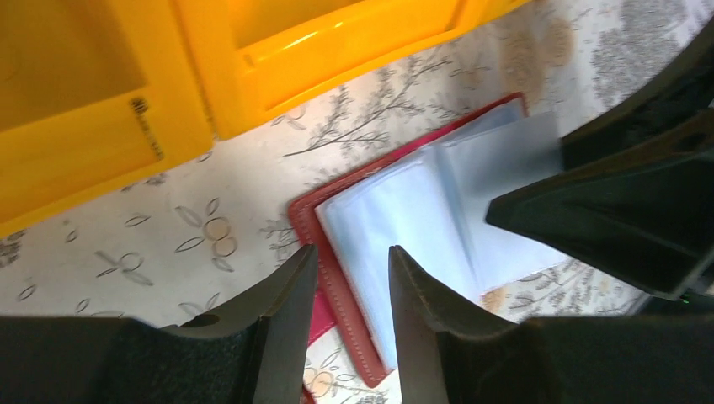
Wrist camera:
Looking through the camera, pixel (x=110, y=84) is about 4.6 in away.
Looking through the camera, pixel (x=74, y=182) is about 3.5 in away.
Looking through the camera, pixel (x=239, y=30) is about 5.4 in away.
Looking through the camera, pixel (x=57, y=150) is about 3.3 in away.
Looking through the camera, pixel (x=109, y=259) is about 5.0 in away.
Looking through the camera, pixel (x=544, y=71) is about 9.1 in away.
